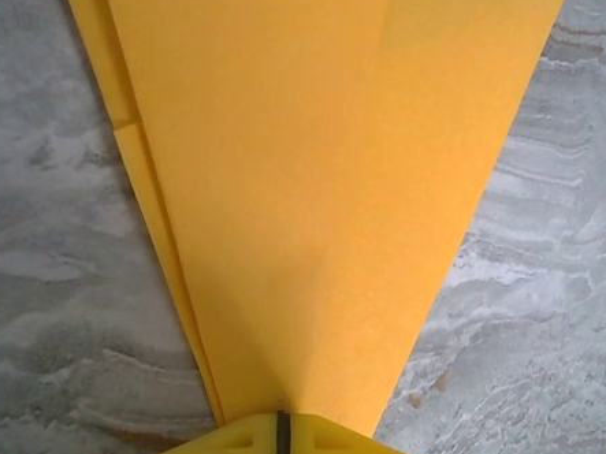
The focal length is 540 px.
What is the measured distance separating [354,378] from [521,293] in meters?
0.052

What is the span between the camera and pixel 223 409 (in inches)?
3.29

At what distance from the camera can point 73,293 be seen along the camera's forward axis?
0.068m

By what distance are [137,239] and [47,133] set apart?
1.8cm

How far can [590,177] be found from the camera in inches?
5.23

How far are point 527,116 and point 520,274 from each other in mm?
35

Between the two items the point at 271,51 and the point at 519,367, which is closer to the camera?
the point at 271,51

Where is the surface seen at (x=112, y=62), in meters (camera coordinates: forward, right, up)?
(0.064, -0.023, 0.020)

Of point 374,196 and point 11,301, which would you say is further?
point 374,196

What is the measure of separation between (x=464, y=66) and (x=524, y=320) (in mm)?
65

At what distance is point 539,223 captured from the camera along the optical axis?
125mm

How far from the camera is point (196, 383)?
0.267 feet

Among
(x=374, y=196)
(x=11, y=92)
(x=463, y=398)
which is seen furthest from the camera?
(x=463, y=398)

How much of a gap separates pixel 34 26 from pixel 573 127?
11.2 cm

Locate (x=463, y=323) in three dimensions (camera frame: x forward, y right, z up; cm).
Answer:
(11.7, 3.4, -2.1)

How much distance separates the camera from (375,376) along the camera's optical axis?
0.334 feet

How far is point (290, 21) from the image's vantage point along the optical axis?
0.075 meters

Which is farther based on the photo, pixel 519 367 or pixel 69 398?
pixel 519 367

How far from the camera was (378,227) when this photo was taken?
9.4 cm

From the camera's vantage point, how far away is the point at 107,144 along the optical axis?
6.7 cm

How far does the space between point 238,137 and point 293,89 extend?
0.011m

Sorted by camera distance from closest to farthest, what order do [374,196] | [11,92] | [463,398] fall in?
1. [11,92]
2. [374,196]
3. [463,398]

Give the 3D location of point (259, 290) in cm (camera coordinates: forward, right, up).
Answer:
(8.2, -0.7, -1.0)
